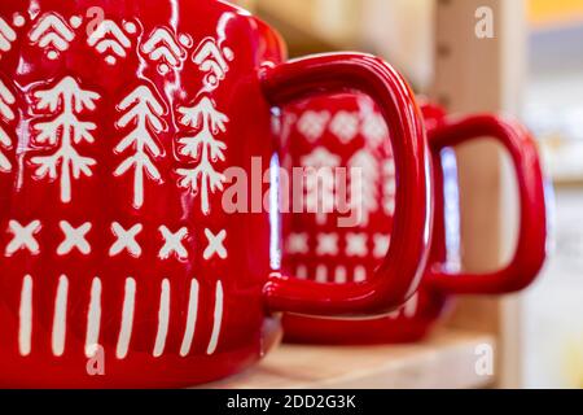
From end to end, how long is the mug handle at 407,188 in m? I'd put the mug handle at 407,188 at 0.08 m.
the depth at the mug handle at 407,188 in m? It's about 0.31 m away.
